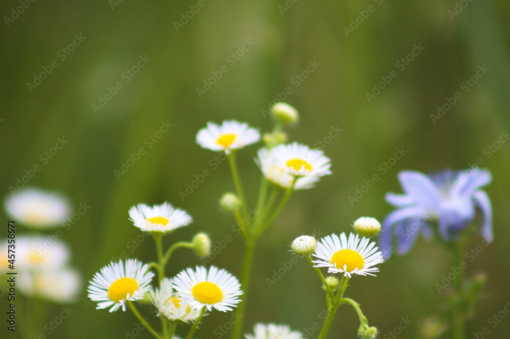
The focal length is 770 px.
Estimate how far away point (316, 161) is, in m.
0.207
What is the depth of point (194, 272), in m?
0.181
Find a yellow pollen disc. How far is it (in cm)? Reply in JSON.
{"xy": [348, 260], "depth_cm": 17.6}
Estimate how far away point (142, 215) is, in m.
0.190
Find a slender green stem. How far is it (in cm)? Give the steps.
Position in the image: (237, 181)
Edges: (230, 152), (246, 214)
Span in the image = √((246 − 230)² + (214 − 152)²) = 64 px
True span ≈ 1.8 cm
Depth = focal length × true span ÷ span in the image = 770 × 1.8 ÷ 64 = 21.7 cm
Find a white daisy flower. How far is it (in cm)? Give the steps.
Position in the image: (348, 255)
Edges: (315, 251), (383, 260)
Span in the image = √((383 − 315)² + (260 − 251)²) = 69 px
True span ≈ 1.6 cm
Depth = focal length × true span ÷ span in the image = 770 × 1.6 ÷ 69 = 17.9 cm
